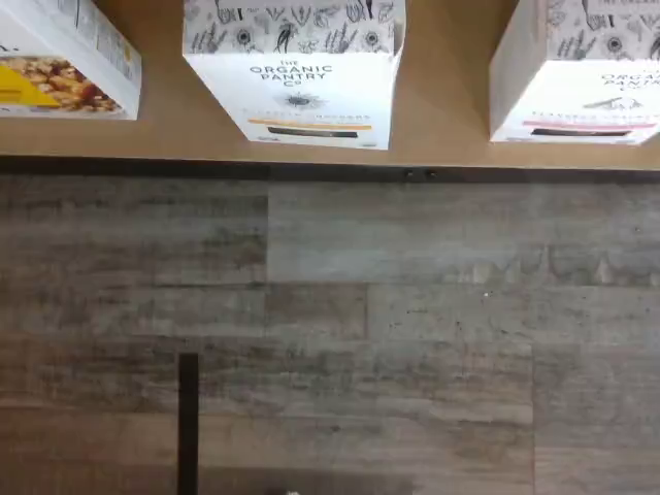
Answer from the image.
Looking at this photo, what's the depth of the spot at pixel (415,401)? Roughly is fine. Use a full sentence.
Answer: The spot at pixel (415,401) appears at a camera distance of 57 cm.
Which has the lower depth value, the spot at pixel (341,34) or the spot at pixel (451,102)? Use a full sentence.
Answer: Measured from the camera, the closer of the spot at pixel (341,34) and the spot at pixel (451,102) is the spot at pixel (341,34).
Guess how far the spot at pixel (559,400) is from the lens. Roughly is fine. Use a full sentence.
Answer: The camera's distance to the spot at pixel (559,400) comes out to 56 cm.
Looking at this photo, what's the depth of the spot at pixel (309,224)? Roughly is fine. Use a full sentence.
Answer: In camera coordinates, the spot at pixel (309,224) has a depth of 60 cm.
How far does the spot at pixel (309,87) lie from the point of view of this shot? Roughly is fine. Use a full sentence.
Answer: The spot at pixel (309,87) is at a depth of 39 cm.
